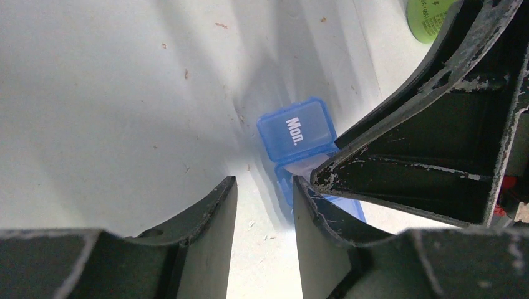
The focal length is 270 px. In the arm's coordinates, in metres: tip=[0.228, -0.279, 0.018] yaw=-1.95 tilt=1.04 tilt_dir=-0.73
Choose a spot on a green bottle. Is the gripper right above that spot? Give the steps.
Green bottle: pixel (423, 22)
Spot straight below the gripper: (253, 183)
Error right in the image ≈ 0.161 m
Error up in the image ≈ 0.137 m
Image right, in the arm's axes = (cos(yaw), sin(yaw)) = (cos(-1.95), sin(-1.95)) = (-0.370, -0.929)
Image up, in the arm's axes = (-sin(yaw), cos(yaw)) = (0.929, -0.370)
Move = error right × image right + error up × image up = 0.161 × (-0.370, -0.929) + 0.137 × (0.929, -0.370) = (0.068, -0.200) m
Target = tip + move = (0.228, -0.279) + (0.068, -0.200) = (0.296, -0.479) m
Distance to move = √(0.068² + (-0.200)²) = 0.211 m
Lined up (within 0.02 m)? 0.211 ≥ 0.02, so no
